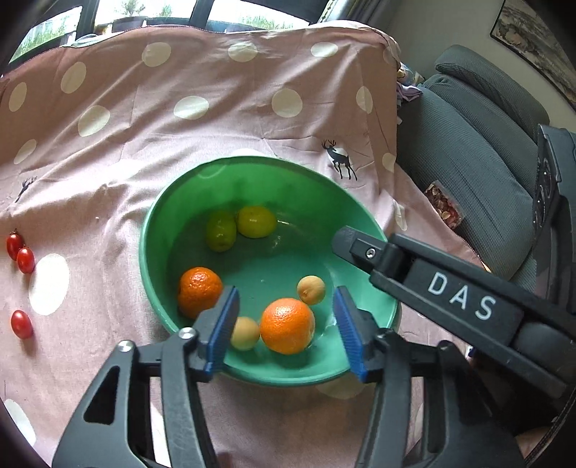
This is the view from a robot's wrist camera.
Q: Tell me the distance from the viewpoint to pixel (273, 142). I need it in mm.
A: I'd estimate 391 millimeters.
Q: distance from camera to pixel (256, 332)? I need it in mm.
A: Depth: 157 millimeters.
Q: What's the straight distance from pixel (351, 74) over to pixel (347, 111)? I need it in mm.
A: I'd say 98 millimeters.
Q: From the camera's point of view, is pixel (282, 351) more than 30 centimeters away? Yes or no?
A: No.
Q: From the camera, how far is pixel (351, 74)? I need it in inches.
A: 15.5 inches from the camera.
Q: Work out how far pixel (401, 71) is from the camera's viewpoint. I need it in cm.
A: 47.0 centimeters or so.
